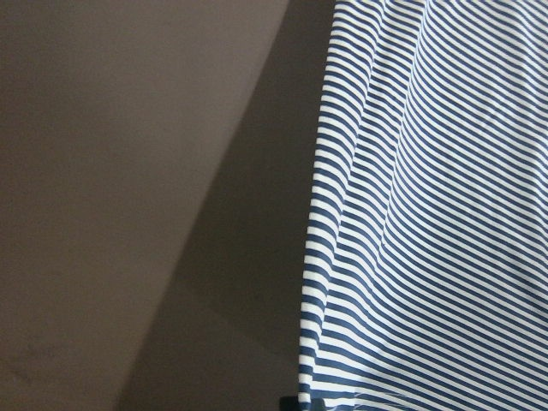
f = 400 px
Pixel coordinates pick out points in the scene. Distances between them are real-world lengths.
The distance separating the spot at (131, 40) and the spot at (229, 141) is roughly 8 cm.
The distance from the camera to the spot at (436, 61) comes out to 29 cm.
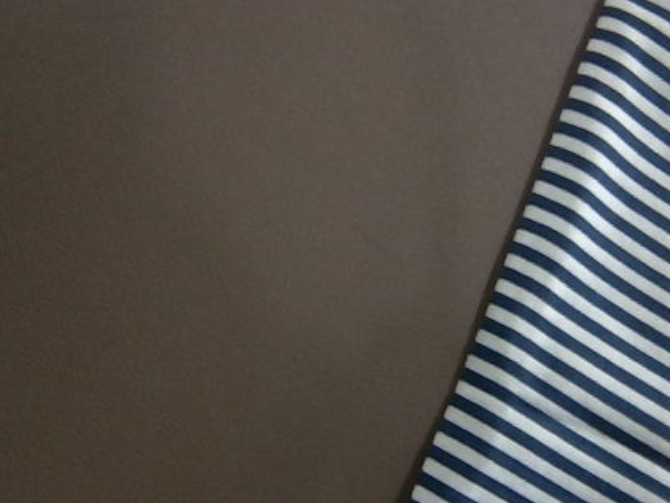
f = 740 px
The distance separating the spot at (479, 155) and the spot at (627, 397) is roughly 7 cm.
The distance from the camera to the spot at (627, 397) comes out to 17 cm.
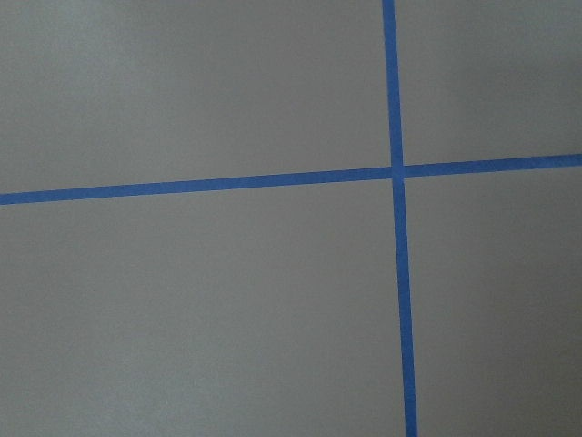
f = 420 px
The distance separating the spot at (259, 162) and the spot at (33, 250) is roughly 23 cm.
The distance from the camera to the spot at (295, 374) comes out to 37 cm.
